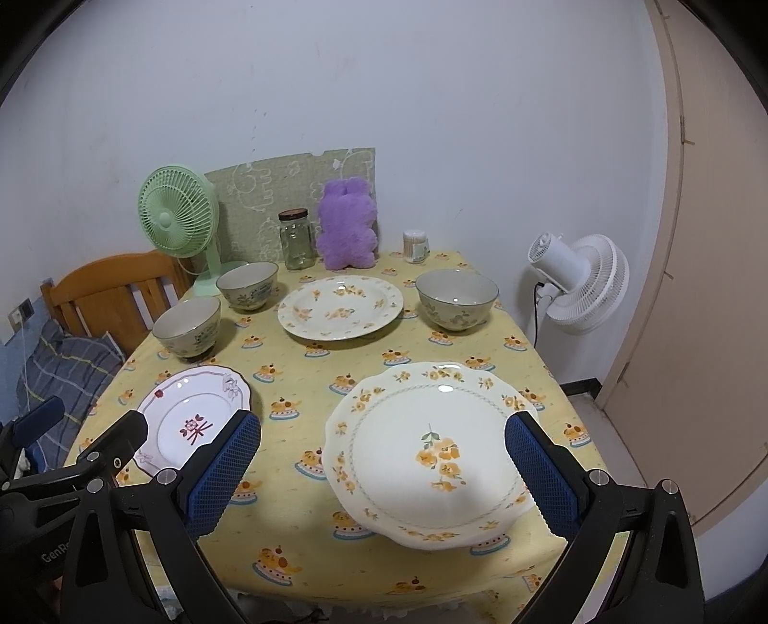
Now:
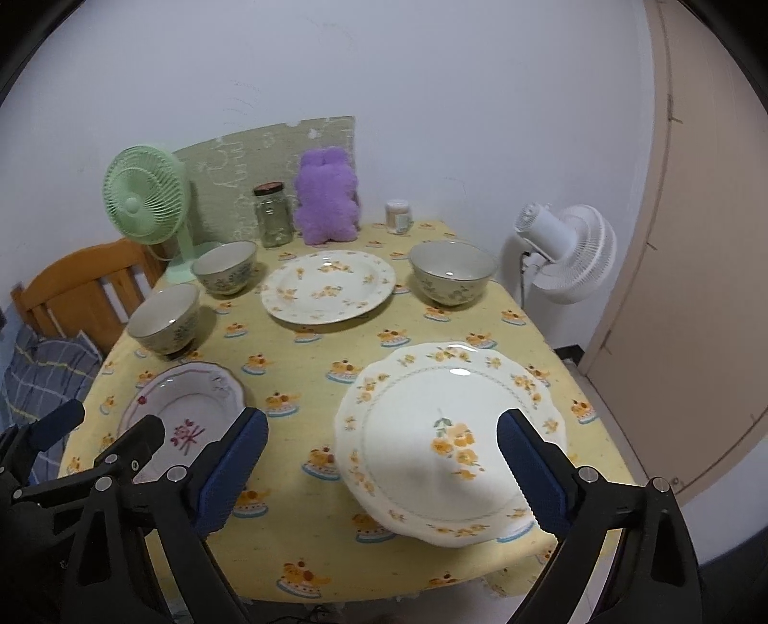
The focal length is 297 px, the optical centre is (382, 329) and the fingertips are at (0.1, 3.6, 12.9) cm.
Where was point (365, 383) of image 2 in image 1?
[360, 394]
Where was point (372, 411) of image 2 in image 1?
[364, 420]
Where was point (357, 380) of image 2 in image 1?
[353, 391]
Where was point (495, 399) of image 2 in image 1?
[484, 417]
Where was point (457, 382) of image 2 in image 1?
[448, 399]
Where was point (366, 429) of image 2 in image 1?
[356, 435]
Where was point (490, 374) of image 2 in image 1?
[482, 393]
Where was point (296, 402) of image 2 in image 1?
[298, 408]
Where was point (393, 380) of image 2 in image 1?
[388, 394]
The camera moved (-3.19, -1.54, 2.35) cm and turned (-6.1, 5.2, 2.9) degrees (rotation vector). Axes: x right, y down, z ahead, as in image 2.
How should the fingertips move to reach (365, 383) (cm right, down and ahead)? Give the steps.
Match in image 1: (360, 394)
Lens distortion: small
Without the rotation = (360, 394) rotated by (6.1, -5.2, -2.9) degrees = (336, 364)
Shift in x = 336 − 365 = -29 px
Pixels from centre = 336 − 382 = -46 px
Depth = (focal length × move right − pixels from centre × move ahead) / shift = (297 × (-3.19) − (-46) × 2.35) / (-29) = (-947.43 − (-108.1)) / (-29) = -839.33 / (-29) = 28.9 cm
Right of the camera = (x − centre x) × depth / focal length = (365 − 382) × 28.9 / 297 = -1.7 cm
Down from the camera = (y − centre y) × depth / focal length = (383 − 329) × 28.9 / 297 = 5.3 cm
Offset = (right, down, depth) − fingertips = (-1.7, 5.3, 28.9) − (0.1, 3.6, 12.9) = (-1.8, 1.7, 16.0) cm
Between the fingers? no
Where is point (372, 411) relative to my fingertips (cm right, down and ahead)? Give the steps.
Match in image 1: (364, 420)
Lens distortion: small
Without the rotation = (364, 420) rotated by (6.1, -5.2, -2.9) degrees = (341, 388)
Shift in x = 341 − 372 = -31 px
Pixels from centre = 341 − 382 = -41 px
Depth = (focal length × move right − pixels from centre × move ahead) / shift = (297 × (-3.19) − (-41) × 2.35) / (-31) = (-947.43 − (-96.35)) / (-31) = -851.08 / (-31) = 27.5 cm
Right of the camera ≈ -0.9 cm
Down from the camera ≈ 7.8 cm
Offset = (right, down, depth) − fingertips = (-0.9, 7.8, 27.5) − (0.1, 3.6, 12.9) = (-1.0, 4.2, 14.6) cm
Between the fingers? no
